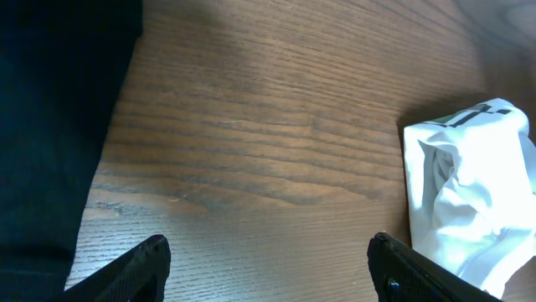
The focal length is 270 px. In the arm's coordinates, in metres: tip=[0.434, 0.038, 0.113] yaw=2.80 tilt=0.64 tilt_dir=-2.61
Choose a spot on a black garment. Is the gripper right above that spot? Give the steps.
Black garment: pixel (68, 39)
Spot straight below the gripper: (198, 198)
Gap right in the picture ≈ -0.083 m
Gap up in the picture ≈ 0.103 m
Picture right, in the arm's axes = (cos(yaw), sin(yaw)) = (cos(2.80), sin(2.80)) = (-0.942, 0.335)
Picture up, in the arm's axes = (-sin(yaw), cos(yaw)) = (-0.335, -0.942)
Move = gap right · picture right + gap up · picture up = -0.083 · (-0.942, 0.335) + 0.103 · (-0.335, -0.942) = (0.044, -0.125) m
New position = tip + move = (0.434, 0.038) + (0.044, -0.125) = (0.478, -0.087) m
Length of the move = √(0.044² + (-0.125)²) = 0.133 m
Lined up (within 0.02 m)? 0.133 ≥ 0.02, so no
